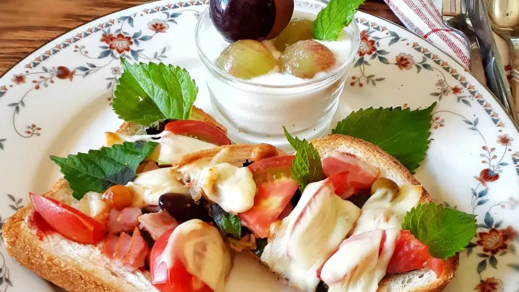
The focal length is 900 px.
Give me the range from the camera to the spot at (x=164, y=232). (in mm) 384
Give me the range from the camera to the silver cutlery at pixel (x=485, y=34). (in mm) 466
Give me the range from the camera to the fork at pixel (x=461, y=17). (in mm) 478
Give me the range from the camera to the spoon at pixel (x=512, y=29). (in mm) 475
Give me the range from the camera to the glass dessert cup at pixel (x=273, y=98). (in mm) 420
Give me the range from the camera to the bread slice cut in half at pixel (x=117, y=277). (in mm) 385
